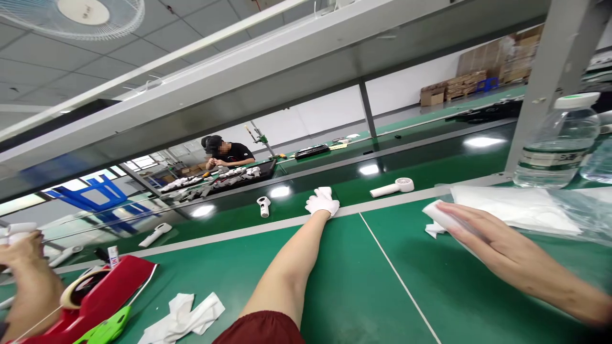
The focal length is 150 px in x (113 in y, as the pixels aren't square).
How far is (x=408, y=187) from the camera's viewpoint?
43.5cm

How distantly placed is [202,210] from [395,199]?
485.5 cm

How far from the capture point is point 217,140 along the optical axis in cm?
154.4

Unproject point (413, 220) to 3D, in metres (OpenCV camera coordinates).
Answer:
(0.250, 0.144, 0.333)

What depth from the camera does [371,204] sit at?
0.42 meters

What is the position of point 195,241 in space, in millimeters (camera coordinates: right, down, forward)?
(-334, 290, 470)

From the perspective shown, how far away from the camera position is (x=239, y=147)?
1.69 meters

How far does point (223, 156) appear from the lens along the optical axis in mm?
1688

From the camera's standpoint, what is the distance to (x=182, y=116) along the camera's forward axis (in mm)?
1163

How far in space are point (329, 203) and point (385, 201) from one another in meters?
0.15

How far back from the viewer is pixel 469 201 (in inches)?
13.06

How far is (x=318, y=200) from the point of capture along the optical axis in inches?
18.22

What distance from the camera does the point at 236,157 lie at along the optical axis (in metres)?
1.77

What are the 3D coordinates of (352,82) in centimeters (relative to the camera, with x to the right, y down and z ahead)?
(31.5, -74.1, 93.2)
